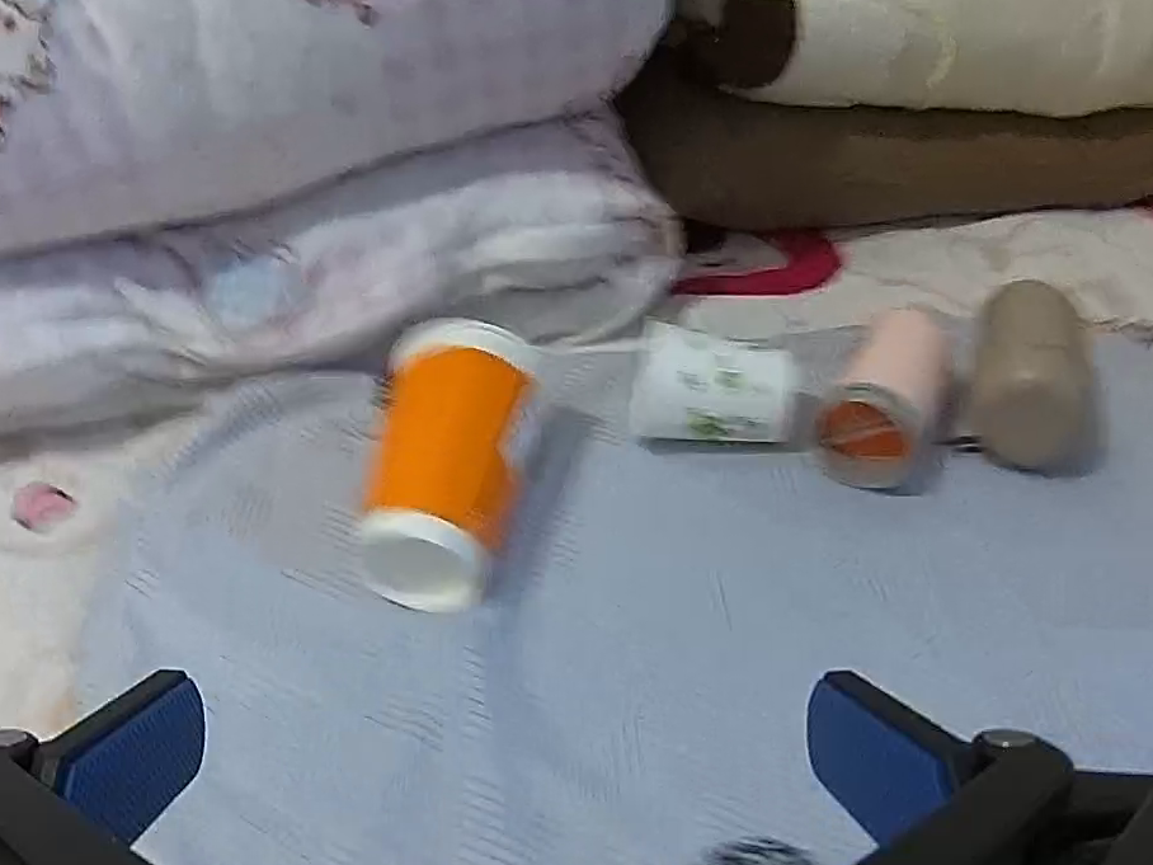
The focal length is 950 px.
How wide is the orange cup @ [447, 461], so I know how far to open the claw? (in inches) Approximately 2.8 in
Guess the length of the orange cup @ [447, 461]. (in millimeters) Approximately 151 mm
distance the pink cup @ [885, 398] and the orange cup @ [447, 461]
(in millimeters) Approximately 228 mm
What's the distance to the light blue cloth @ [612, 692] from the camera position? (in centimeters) Approximately 41.2 cm
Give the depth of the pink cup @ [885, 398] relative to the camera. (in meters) Approximately 0.463 m
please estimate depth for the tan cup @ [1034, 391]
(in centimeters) Approximately 45.8 cm
